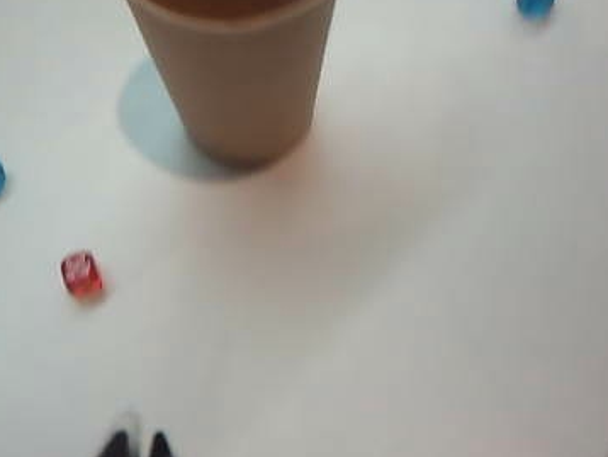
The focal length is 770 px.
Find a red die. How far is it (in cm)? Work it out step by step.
Pixel: (82, 272)
Edges: (71, 253), (91, 300)
Apparent size = √((91 − 71)² + (300 − 253)²) = 51 px
Physical size ≈ 1.9 cm
Distance = focal length × physical size ÷ apparent size = 770 × 1.9 ÷ 51 = 28.7 cm
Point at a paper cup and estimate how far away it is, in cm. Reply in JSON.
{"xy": [233, 9], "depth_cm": 29.5}
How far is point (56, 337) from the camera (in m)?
0.27
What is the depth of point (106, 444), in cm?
24.2
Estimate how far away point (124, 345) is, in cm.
26.4
